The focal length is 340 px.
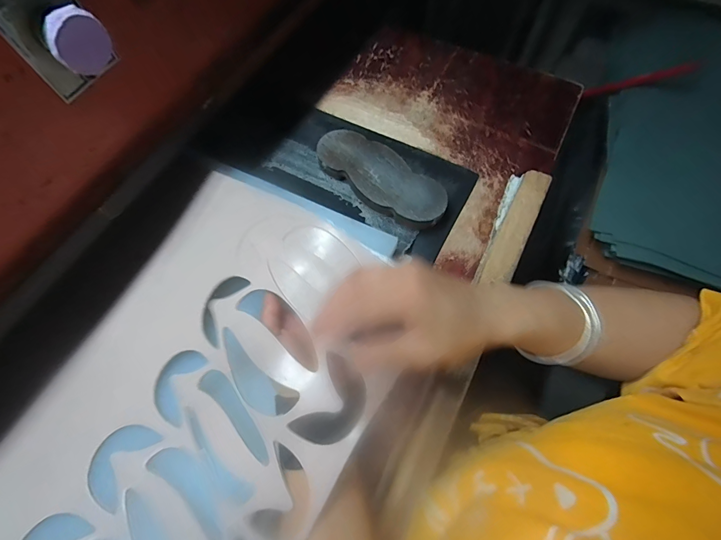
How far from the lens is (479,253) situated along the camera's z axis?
0.437 m

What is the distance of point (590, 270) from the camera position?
0.783 m

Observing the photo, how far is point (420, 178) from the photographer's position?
44.6cm

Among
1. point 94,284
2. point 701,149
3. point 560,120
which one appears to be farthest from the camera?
point 701,149

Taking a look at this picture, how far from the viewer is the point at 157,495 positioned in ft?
0.952

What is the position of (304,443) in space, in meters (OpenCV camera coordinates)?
(-0.041, 0.127, 0.249)

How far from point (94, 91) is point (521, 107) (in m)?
0.552

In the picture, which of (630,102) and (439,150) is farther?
(630,102)

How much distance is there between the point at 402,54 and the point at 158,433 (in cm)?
66.0

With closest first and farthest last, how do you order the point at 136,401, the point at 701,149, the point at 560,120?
the point at 136,401, the point at 560,120, the point at 701,149

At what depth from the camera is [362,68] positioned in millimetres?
585

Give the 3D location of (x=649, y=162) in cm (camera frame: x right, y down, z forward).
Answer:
(88.7, -33.1, 104.6)

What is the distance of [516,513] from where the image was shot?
0.197 metres

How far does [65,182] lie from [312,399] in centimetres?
29.0

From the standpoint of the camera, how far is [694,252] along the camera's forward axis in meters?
1.080

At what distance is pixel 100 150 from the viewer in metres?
0.315

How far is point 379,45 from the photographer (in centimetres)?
61.0

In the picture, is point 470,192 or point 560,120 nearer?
point 470,192

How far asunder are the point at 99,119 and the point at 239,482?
33.4 centimetres

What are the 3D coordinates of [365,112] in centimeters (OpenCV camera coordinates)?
(0.8, -25.3, 54.5)

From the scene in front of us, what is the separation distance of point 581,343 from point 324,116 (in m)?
0.467

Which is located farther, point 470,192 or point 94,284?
point 470,192

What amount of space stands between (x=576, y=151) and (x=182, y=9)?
1.161m
